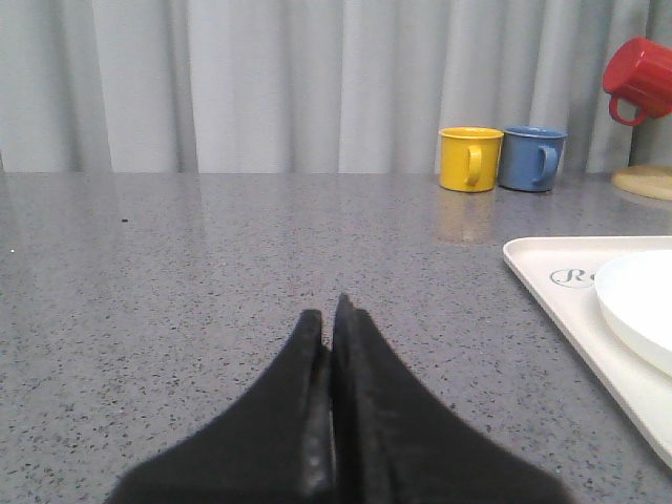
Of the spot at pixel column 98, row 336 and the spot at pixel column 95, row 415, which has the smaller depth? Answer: spot at pixel column 95, row 415
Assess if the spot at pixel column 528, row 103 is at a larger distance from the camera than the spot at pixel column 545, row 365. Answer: yes
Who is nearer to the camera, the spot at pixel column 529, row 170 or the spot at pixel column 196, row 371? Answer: spot at pixel column 196, row 371
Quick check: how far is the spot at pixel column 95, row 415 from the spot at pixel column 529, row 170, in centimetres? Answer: 52.6
